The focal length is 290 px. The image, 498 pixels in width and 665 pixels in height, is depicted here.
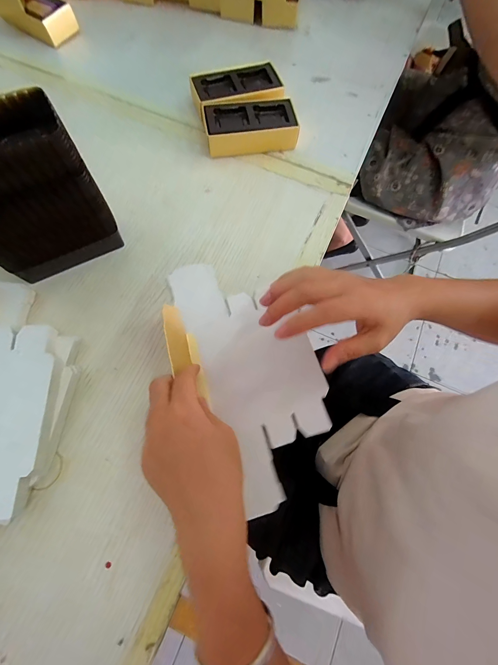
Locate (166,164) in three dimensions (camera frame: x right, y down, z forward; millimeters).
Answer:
(-106, -217, 371)

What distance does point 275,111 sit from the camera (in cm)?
36.8

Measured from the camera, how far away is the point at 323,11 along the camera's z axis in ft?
1.560

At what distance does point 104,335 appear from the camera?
29.3cm

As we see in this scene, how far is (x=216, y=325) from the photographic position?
11.86 inches

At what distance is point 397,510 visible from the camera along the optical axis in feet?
0.753

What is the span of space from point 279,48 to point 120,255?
42.3 cm

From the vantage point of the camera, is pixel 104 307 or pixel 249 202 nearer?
pixel 104 307

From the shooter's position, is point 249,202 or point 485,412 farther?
point 249,202

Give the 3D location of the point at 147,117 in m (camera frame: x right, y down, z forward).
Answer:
(-0.139, -0.294, 0.392)

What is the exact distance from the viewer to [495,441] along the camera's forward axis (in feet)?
0.634

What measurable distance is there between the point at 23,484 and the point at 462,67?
98.5 cm

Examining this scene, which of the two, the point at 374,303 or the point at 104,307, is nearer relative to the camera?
the point at 374,303

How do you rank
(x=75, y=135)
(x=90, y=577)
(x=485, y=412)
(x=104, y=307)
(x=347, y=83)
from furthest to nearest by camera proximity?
1. (x=347, y=83)
2. (x=75, y=135)
3. (x=104, y=307)
4. (x=90, y=577)
5. (x=485, y=412)

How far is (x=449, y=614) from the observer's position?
164 mm

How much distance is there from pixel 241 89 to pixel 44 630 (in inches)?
23.51

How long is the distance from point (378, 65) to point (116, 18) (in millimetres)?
430

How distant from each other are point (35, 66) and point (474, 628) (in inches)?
29.30

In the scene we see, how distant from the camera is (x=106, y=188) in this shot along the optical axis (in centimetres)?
35.1

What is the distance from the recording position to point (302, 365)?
277 mm

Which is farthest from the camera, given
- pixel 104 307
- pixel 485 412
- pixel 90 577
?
pixel 104 307

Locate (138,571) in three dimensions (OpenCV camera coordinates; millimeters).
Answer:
(-90, 195, 234)

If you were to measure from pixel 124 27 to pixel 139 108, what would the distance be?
0.199 metres
